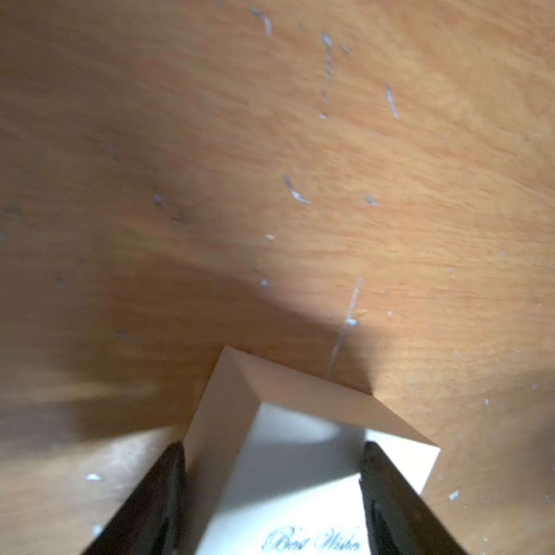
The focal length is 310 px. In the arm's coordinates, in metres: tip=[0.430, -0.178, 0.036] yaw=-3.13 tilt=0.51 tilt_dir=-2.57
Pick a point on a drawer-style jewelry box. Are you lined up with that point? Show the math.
Drawer-style jewelry box: at (292, 481)
Where the gripper would land: (260, 453)
Error right in the image ≈ 0.004 m
Error up in the image ≈ 0.000 m
Image right, in the arm's axes = (cos(yaw), sin(yaw)) = (cos(-3.13), sin(-3.13)) = (-1.000, -0.012)
Image up, in the arm's axes = (-sin(yaw), cos(yaw)) = (0.012, -1.000)
Move = error right · image right + error up · image up = 0.004 · (-1.000, -0.012) + 0.000 · (0.012, -1.000) = (-0.004, 0.000) m
New position = tip + move = (0.430, -0.178) + (-0.004, 0.000) = (0.426, -0.178) m
Length of the move = √((-0.004)² + 0.000²) = 0.004 m
Lined up (within 0.02 m)? 0.004 < 0.02, so yes
